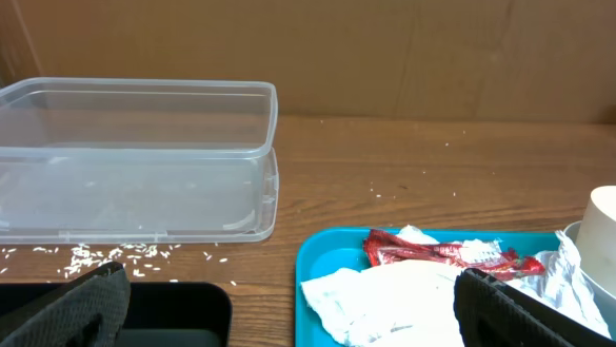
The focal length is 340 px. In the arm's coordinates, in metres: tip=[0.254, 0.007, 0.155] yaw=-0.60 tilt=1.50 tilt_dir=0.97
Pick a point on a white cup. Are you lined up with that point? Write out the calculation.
White cup: at (602, 239)
Going straight down, the gripper lands: below the image
Error right in the image ≈ 0.231 m
Error up in the image ≈ 0.121 m
Image right, in the arm's axes = (cos(yaw), sin(yaw)) = (cos(-0.60), sin(-0.60)) = (0.825, -0.565)
Image up, in the arm's axes = (-sin(yaw), cos(yaw)) = (0.565, 0.825)
Move = error right × image right + error up × image up = 0.231 × (0.825, -0.565) + 0.121 × (0.565, 0.825) = (0.259, -0.031) m
Target = tip + move = (0.254, 0.007) + (0.259, -0.031) = (0.513, -0.024) m
Length of the move = √(0.259² + (-0.031)²) = 0.261 m
Lined up (within 0.02 m)? 0.261 ≥ 0.02, so no
